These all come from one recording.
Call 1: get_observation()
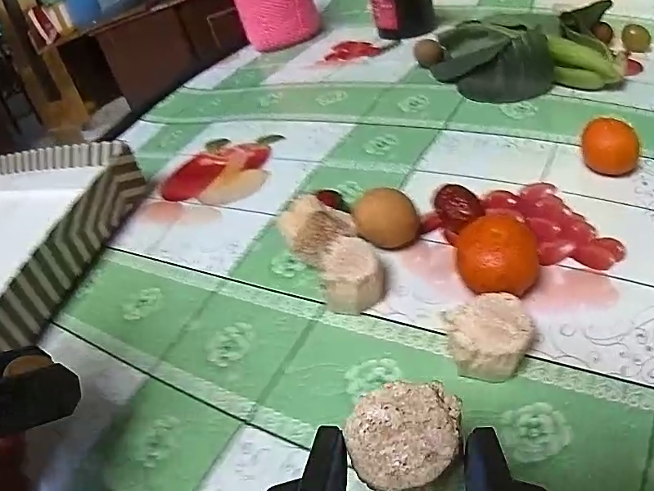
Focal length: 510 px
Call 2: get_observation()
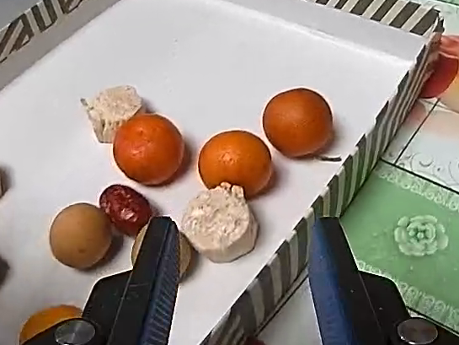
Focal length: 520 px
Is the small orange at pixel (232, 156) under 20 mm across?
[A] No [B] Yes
A
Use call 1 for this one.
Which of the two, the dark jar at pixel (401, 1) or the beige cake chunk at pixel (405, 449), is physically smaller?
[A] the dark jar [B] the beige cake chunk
B
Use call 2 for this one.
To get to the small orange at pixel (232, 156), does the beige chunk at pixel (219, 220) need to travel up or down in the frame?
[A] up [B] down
A
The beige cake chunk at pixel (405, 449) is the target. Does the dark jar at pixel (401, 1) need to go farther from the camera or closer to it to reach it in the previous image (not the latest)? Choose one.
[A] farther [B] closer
B
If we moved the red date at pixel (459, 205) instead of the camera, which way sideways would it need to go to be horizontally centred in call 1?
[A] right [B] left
B
